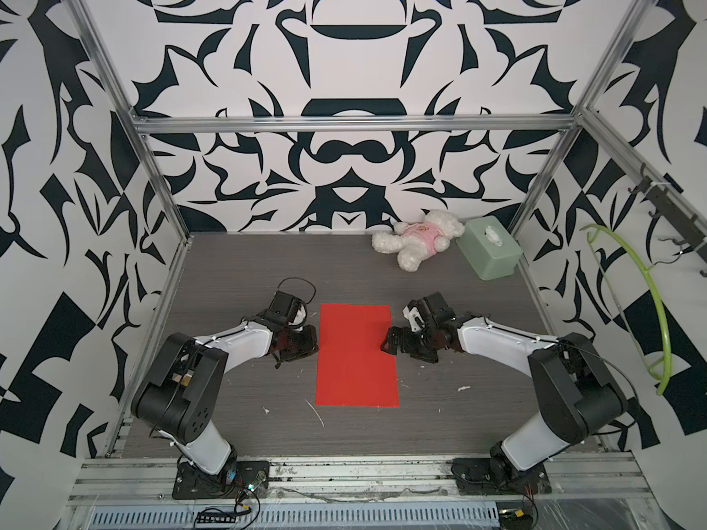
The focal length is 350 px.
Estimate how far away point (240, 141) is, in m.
0.993
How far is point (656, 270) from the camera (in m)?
0.679
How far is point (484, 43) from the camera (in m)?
0.803
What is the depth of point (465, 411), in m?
0.859
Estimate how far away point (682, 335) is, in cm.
66.5
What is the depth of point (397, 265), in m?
1.040
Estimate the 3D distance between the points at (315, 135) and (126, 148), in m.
0.521
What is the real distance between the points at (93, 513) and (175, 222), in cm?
80.6
